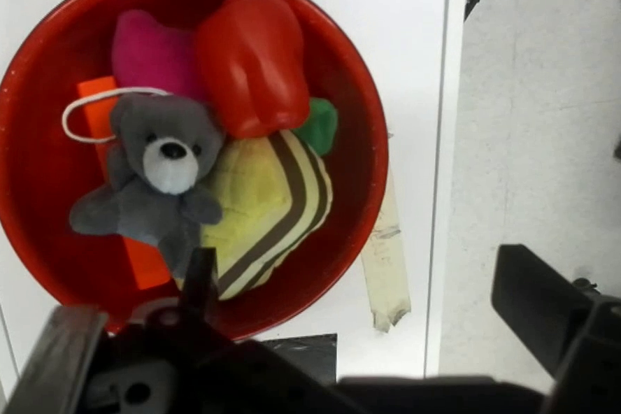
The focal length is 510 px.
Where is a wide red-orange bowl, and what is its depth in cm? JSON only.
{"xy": [50, 268], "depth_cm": 21.1}
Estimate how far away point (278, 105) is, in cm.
17.9
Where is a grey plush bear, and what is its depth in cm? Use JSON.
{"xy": [168, 163], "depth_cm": 16.8}
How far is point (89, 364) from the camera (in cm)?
9.8
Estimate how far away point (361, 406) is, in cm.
8.3
